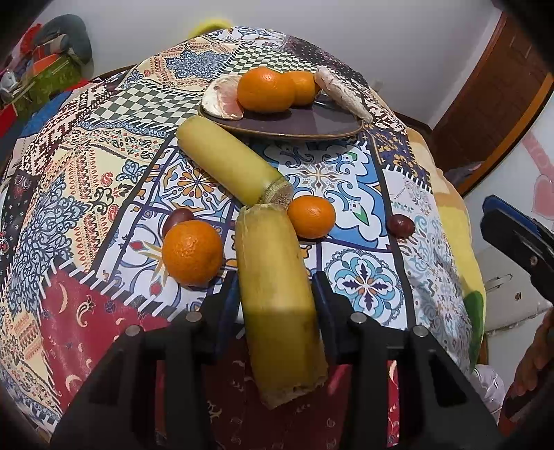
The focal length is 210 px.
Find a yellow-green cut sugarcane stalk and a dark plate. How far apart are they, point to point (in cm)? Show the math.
Yellow-green cut sugarcane stalk: pixel (285, 347), depth ≈ 8.1 cm
Dark plate: pixel (318, 122), depth ≈ 22.9 cm
Offset across the image ≈ 17.9 cm
Depth offset = 22.9 − 8.1 = 14.8 cm
Total distance = √(offset across the image² + depth offset²) = √(17.9² + 14.8²) = 23.2 cm
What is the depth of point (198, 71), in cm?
28.9
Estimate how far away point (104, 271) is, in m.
0.10
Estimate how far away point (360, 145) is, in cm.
22.2
